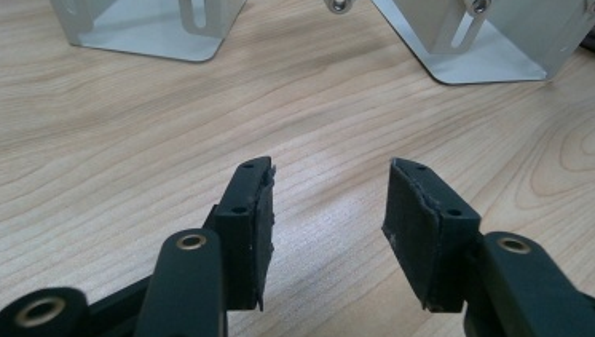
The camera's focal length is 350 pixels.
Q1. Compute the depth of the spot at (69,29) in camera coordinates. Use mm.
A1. 202

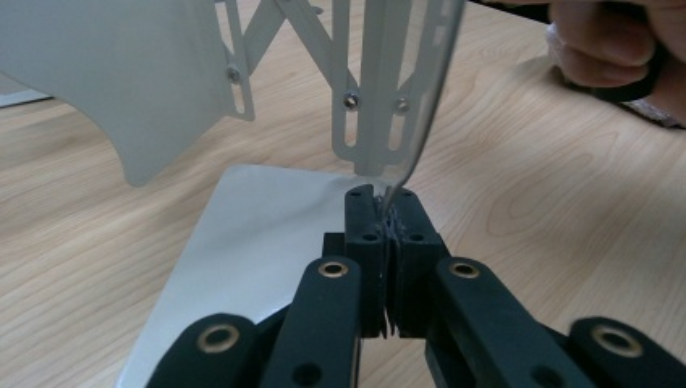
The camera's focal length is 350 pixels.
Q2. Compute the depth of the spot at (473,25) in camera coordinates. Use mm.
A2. 458

